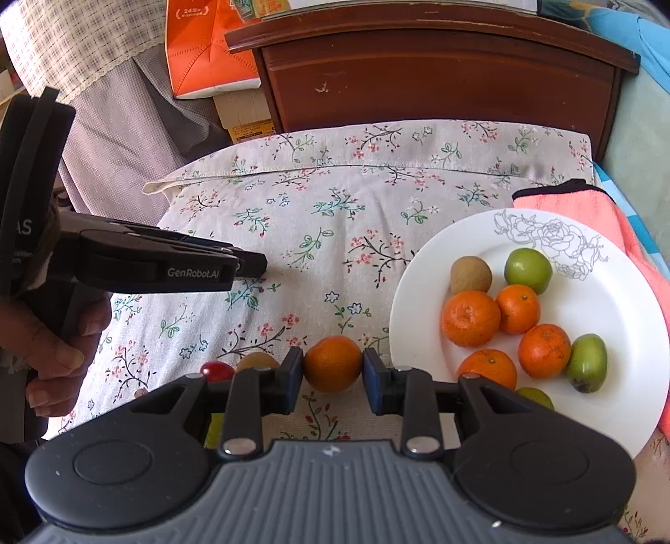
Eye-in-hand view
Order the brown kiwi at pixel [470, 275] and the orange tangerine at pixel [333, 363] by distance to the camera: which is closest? the orange tangerine
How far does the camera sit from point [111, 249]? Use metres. 0.099 m
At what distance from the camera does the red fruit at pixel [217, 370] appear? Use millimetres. 174 mm
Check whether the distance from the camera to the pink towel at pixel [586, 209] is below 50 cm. yes
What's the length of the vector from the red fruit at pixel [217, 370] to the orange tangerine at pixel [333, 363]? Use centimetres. 8.6 cm
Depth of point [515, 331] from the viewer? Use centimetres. 15.3 cm
